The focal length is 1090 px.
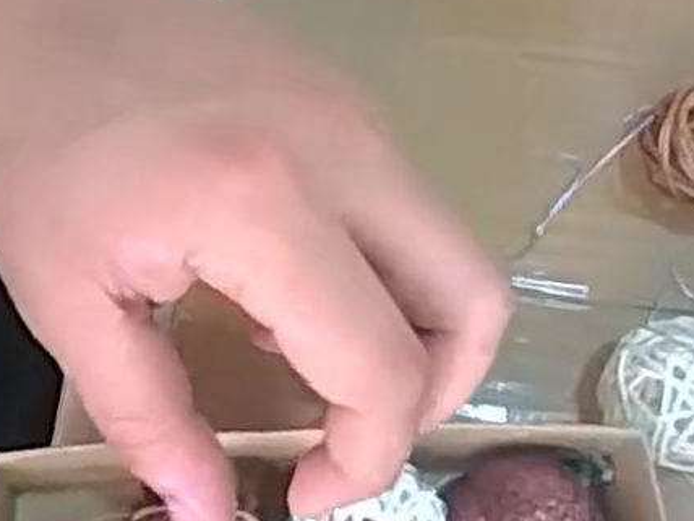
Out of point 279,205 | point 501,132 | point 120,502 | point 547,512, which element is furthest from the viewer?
point 501,132

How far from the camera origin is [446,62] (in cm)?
35.8

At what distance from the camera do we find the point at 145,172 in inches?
8.15

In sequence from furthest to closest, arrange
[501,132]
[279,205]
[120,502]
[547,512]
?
[501,132] → [120,502] → [547,512] → [279,205]

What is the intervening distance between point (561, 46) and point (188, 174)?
0.196m

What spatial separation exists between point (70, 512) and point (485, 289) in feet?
0.465

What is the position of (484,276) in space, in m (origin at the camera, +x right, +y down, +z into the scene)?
(0.028, 0.003, 0.222)

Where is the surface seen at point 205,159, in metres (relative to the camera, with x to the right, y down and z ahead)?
(-0.026, -0.019, 0.202)

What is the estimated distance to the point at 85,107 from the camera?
0.689 ft

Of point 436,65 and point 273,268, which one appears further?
point 436,65

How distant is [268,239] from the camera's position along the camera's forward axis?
20.1 cm

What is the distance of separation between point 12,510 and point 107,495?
2.6cm

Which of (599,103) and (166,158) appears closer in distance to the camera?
(166,158)

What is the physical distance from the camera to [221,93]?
20.8 centimetres

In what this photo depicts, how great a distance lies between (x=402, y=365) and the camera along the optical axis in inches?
8.14

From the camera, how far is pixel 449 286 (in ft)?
0.727

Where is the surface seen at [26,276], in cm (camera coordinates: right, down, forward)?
(-6.7, 0.3, 23.1)

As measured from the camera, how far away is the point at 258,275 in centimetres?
20.3

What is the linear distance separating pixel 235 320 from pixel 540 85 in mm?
145

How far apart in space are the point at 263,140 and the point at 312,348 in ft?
0.131

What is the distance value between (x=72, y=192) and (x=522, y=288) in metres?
0.159

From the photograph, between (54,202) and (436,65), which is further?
(436,65)

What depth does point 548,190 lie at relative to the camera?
1.116 ft
